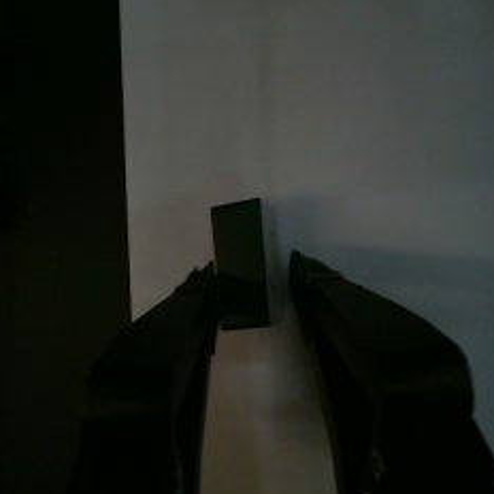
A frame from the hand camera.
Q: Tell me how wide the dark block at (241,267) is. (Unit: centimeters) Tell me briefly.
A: Side to side, the width of the dark block at (241,267) is about 1.8 cm.
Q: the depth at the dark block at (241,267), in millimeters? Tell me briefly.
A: The dark block at (241,267) sits 122 mm from the camera.
